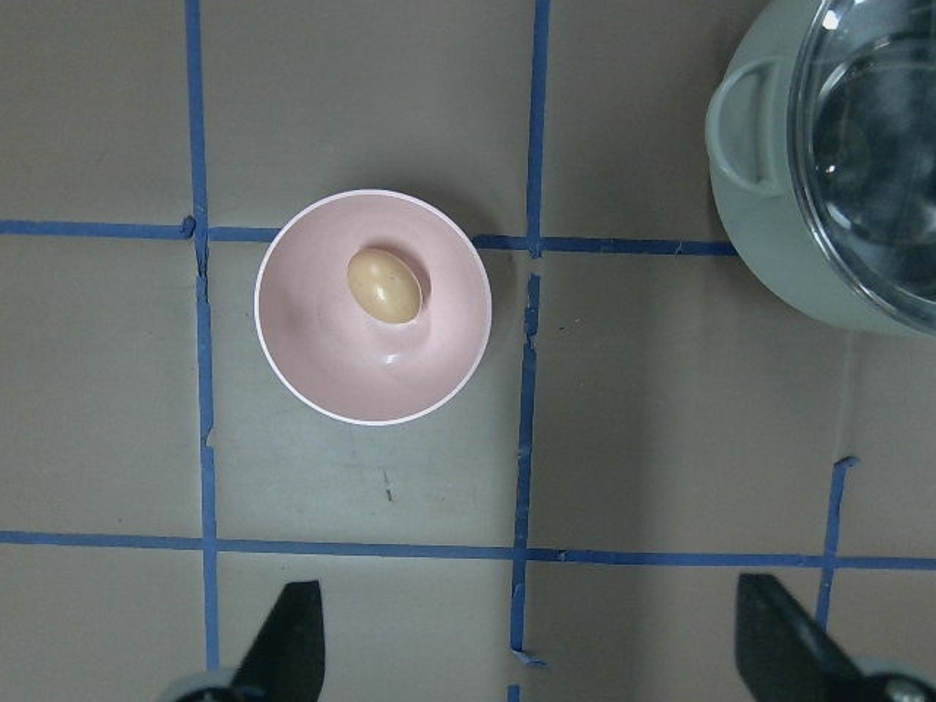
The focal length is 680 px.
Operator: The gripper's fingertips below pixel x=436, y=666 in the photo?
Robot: no
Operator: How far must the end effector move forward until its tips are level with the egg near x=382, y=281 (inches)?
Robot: ~11.8 inches
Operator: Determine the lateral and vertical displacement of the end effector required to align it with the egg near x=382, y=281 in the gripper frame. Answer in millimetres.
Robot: left: 72 millimetres, then up: 74 millimetres
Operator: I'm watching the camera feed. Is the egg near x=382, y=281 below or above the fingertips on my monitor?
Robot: above
